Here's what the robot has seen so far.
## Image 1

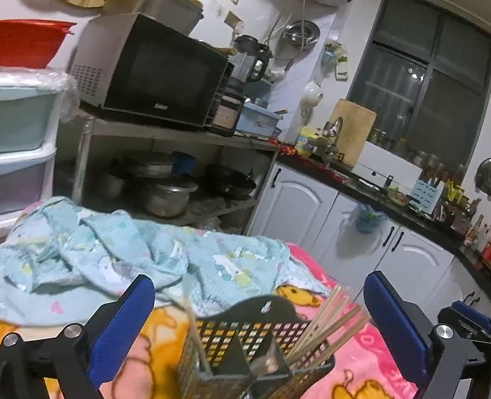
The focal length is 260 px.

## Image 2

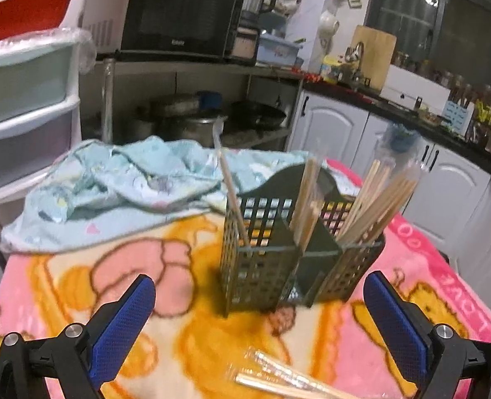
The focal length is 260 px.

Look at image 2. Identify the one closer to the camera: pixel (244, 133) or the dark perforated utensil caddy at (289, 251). The dark perforated utensil caddy at (289, 251)
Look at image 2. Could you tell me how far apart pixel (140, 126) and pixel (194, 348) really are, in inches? 33.7 inches
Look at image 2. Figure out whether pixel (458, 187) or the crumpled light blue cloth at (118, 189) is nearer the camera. The crumpled light blue cloth at (118, 189)
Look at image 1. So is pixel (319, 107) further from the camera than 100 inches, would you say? No
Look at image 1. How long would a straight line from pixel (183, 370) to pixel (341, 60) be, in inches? 84.0 inches
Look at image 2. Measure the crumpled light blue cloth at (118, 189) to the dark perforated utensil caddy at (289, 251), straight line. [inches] 11.5 inches
